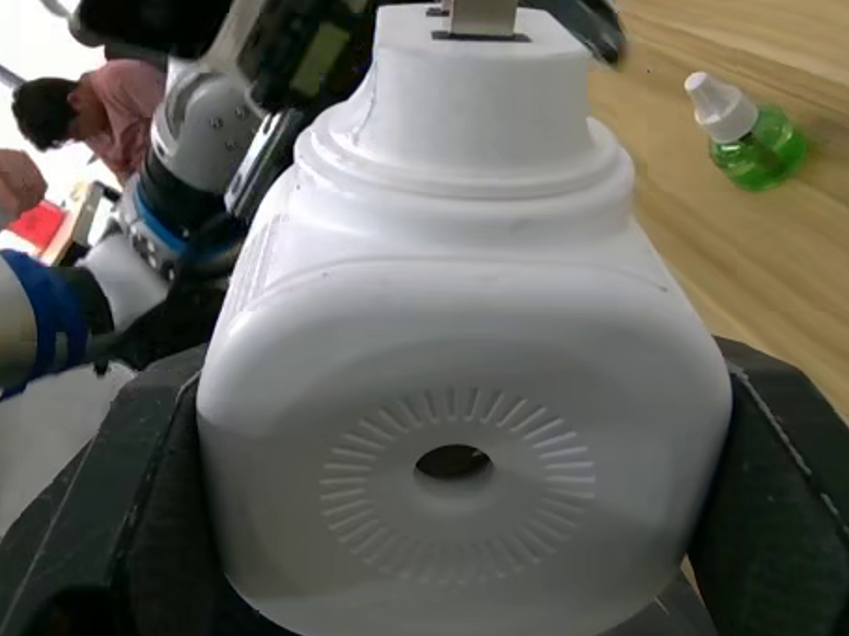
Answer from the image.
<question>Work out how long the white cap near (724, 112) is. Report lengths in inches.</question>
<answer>1.8</answer>
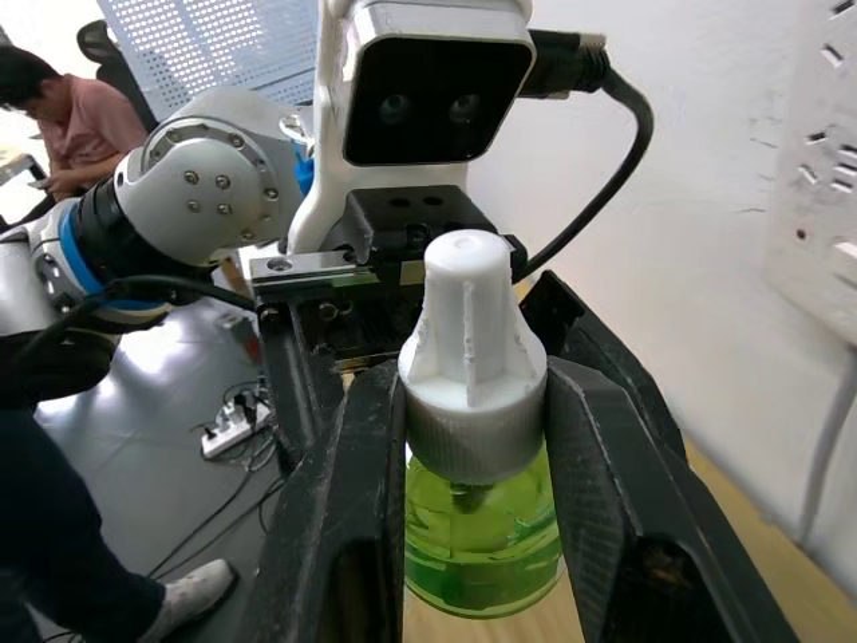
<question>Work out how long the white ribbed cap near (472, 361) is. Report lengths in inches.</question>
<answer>1.8</answer>
